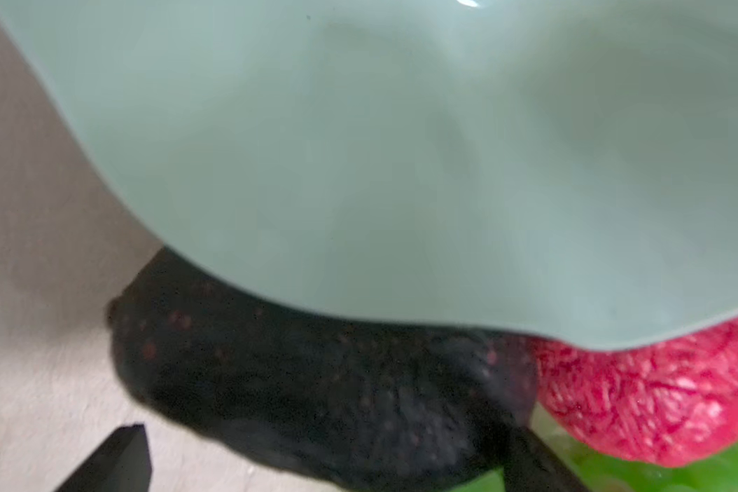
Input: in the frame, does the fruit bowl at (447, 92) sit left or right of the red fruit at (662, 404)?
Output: left
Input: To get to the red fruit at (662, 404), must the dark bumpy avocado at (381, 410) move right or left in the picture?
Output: right
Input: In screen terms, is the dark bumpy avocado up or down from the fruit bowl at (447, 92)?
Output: down
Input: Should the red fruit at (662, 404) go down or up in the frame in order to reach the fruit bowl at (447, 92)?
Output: up
